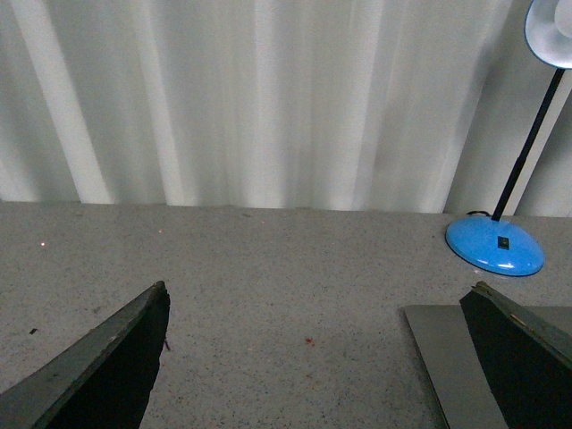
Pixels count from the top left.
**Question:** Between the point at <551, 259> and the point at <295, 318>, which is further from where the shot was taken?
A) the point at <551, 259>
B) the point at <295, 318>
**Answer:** A

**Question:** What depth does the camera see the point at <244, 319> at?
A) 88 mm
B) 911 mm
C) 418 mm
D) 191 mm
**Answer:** C

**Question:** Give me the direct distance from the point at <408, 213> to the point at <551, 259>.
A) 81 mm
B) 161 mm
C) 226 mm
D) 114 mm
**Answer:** C

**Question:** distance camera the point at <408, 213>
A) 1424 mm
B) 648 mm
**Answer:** B

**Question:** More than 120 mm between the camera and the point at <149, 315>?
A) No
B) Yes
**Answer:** A

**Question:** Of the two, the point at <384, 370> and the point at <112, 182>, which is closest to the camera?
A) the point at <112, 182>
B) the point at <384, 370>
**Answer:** B

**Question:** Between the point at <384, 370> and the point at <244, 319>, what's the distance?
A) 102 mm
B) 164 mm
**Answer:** B

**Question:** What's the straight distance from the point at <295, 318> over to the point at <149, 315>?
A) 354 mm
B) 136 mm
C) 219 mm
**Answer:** A

